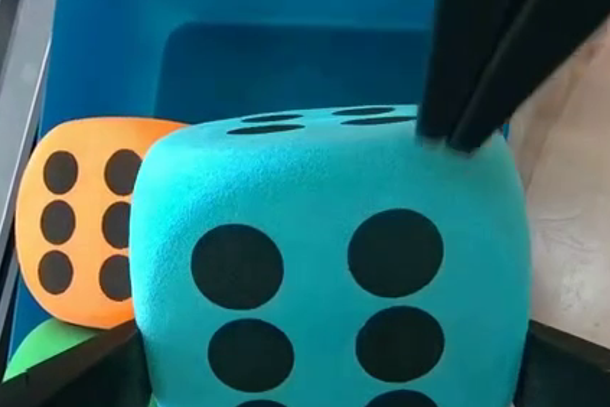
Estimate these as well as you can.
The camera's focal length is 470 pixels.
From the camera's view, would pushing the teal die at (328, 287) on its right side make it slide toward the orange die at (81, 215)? Yes
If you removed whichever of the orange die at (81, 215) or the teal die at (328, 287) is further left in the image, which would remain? The teal die
